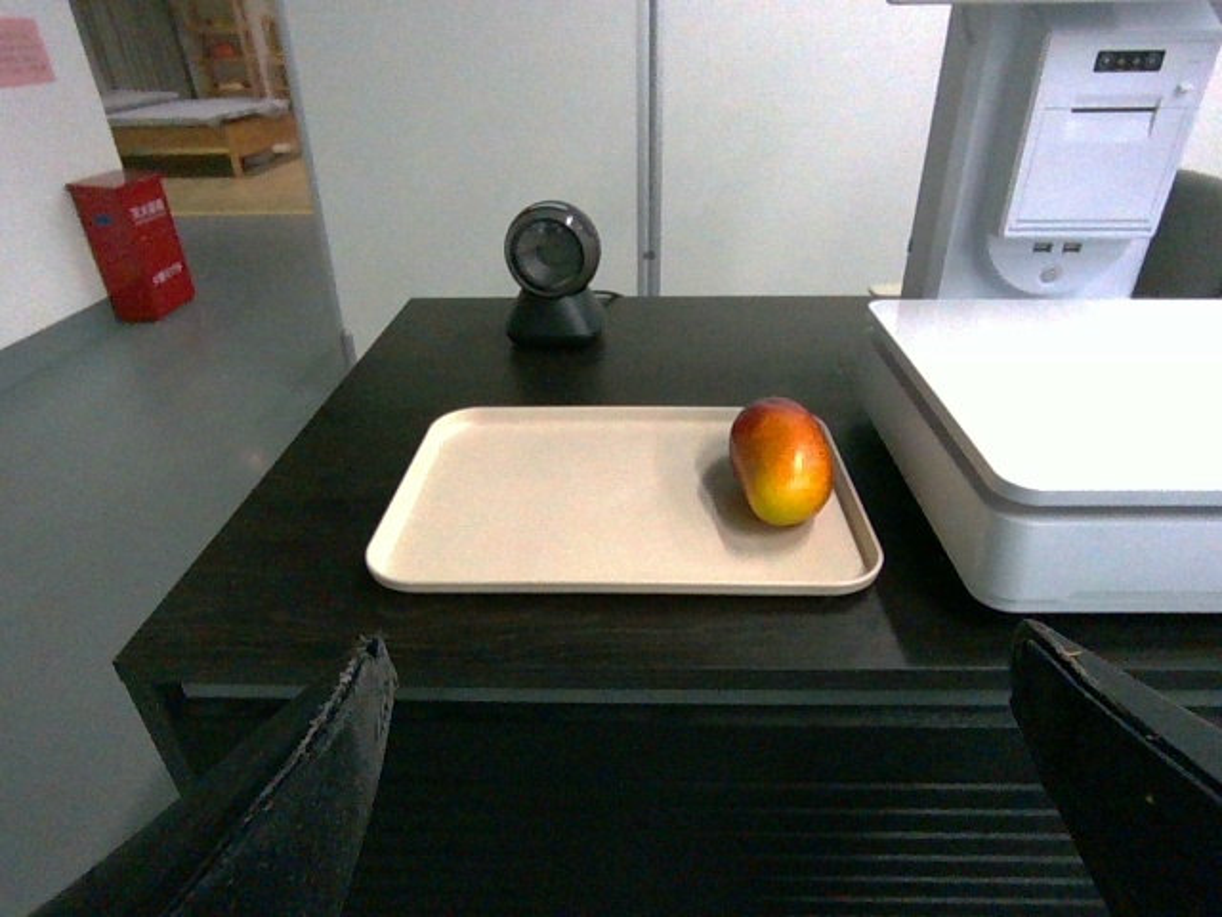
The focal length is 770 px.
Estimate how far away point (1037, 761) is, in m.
0.092
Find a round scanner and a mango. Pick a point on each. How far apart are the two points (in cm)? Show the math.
Round scanner: pixel (554, 272), depth ≈ 73.3 cm
Mango: pixel (779, 463), depth ≈ 46.3 cm
Offset across the image ≈ 24.7 cm
Depth offset = 73.3 - 46.3 = 27.0 cm
Distance = sqrt(offset across the image^2 + depth offset^2) = sqrt(24.7^2 + 27.0^2) = 36.6 cm
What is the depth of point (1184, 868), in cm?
7.0
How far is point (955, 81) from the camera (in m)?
0.623
